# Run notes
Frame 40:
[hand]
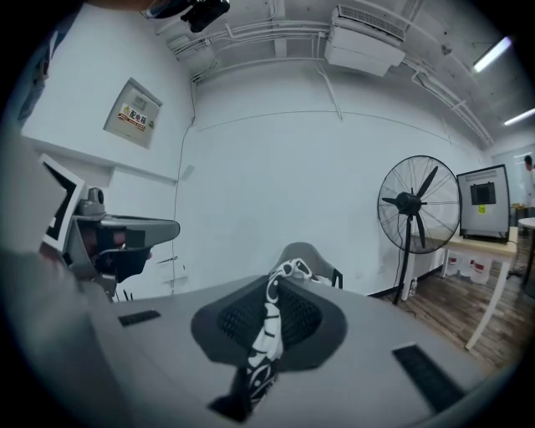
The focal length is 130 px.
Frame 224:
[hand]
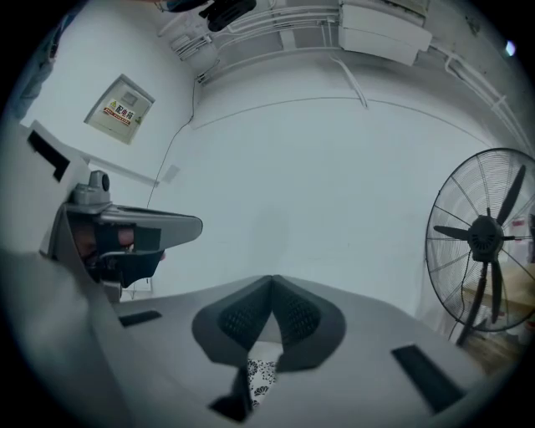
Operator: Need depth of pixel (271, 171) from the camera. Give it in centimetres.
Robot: 77.4
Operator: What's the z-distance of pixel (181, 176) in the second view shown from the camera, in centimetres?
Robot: 100.8
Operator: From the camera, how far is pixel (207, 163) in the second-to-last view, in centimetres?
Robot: 123.7
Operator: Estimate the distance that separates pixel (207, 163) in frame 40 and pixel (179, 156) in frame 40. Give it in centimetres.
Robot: 34.3
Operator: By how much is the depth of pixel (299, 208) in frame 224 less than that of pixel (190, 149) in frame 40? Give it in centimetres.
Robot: 50.8
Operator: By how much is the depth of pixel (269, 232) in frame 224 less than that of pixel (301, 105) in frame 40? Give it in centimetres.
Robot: 43.9
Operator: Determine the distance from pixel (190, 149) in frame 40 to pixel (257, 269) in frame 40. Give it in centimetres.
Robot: 149.4
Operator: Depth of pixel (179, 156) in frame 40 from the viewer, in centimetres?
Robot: 115.1
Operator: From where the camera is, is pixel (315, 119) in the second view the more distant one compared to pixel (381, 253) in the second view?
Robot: Yes.
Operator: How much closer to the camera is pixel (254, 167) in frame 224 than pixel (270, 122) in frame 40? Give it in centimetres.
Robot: 36.8
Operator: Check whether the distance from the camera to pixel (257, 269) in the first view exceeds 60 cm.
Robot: Yes.
